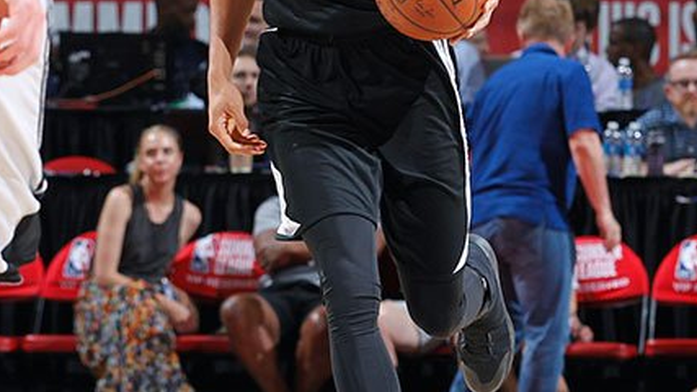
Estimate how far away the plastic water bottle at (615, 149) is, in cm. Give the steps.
Opposite edges: (614, 121), (614, 177)
True size ≈ 26.4 cm
Size in the image = 177 − 121 = 56 px
Focal length ≈ 4210 px
Distance = focal length × true size / size in the image = 4210 × 26.4 / 56 = 1984.7 cm
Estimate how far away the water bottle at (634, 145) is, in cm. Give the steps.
Opposite edges: (634, 121), (634, 176)
True size ≈ 25.6 cm
Size in the image = 176 − 121 = 55 px
Distance = focal length × true size / size in the image = 4210 × 25.6 / 55 = 1959.6 cm
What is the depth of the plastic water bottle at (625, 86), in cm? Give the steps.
Opposite edges: (622, 56), (630, 109)
True size ≈ 27.9 cm
Size in the image = √((630 − 622)² + (109 − 56)²) = 54 px
Distance = focal length × true size / size in the image = 4210 × 27.9 / 54 = 2175.2 cm
